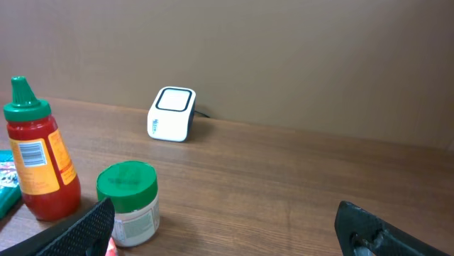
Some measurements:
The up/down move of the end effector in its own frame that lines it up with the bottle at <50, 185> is 10.5 cm down.
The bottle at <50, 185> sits 27.7 cm from the gripper's fingertips.
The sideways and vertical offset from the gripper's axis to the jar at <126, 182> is 10.9 cm to the left and 8.9 cm down.
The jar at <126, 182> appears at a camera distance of 25.3 cm.
